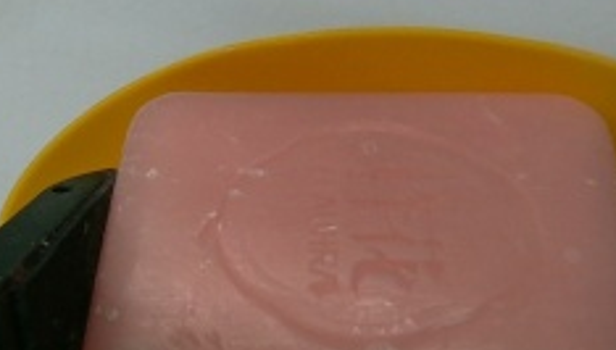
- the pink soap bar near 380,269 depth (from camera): 75mm
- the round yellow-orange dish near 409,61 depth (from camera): 86mm
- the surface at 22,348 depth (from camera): 68mm
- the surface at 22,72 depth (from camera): 181mm
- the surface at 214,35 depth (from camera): 172mm
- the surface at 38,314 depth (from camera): 69mm
